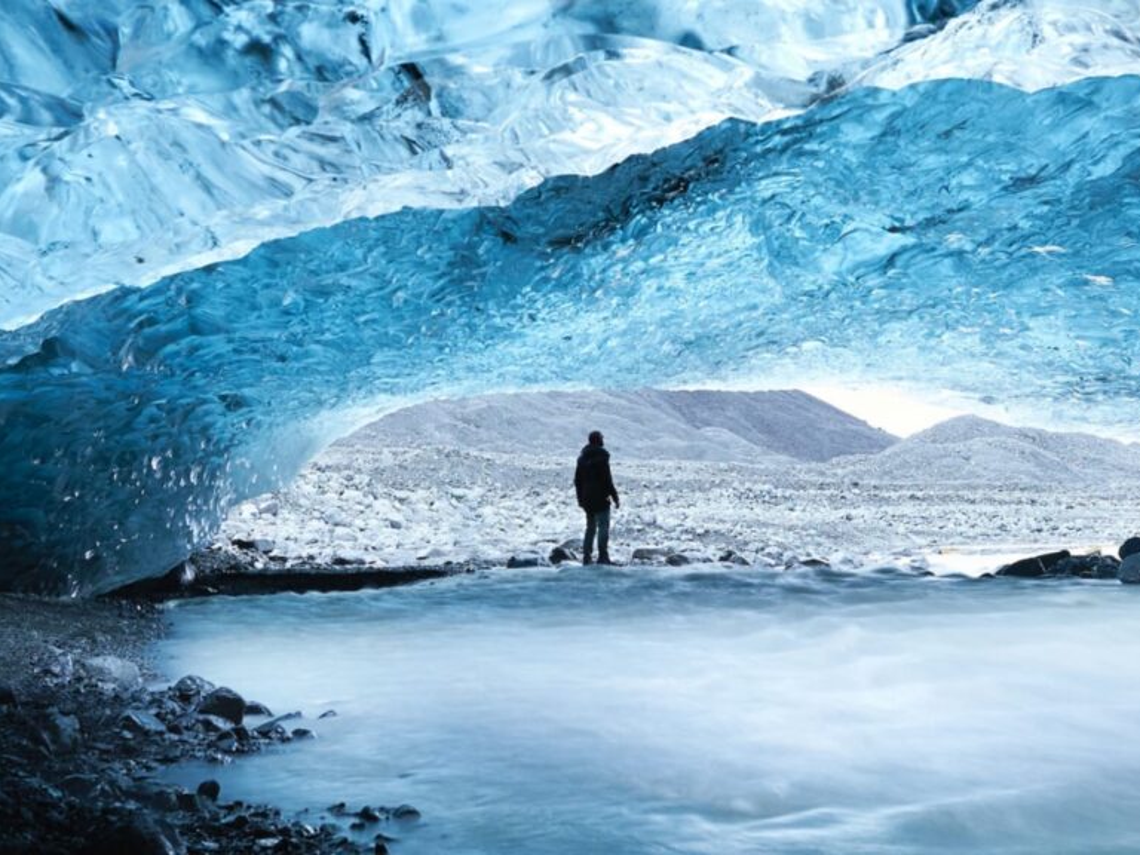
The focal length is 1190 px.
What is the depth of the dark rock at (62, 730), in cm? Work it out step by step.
Edge pixels: (39, 730), (80, 730)
Real size ≈ 13.8 cm
Apparent size = 80 − 39 = 41 px
Depth = focal length × real size / apparent size = 1190 × 13.8 / 41 = 400.5 cm
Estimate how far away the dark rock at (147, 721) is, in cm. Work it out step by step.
Edge pixels: (121, 716), (166, 727)
Real size ≈ 17.6 cm
Apparent size = √((166 − 121)² + (727 − 716)²) = 46 px
Depth = focal length × real size / apparent size = 1190 × 17.6 / 46 = 455.3 cm
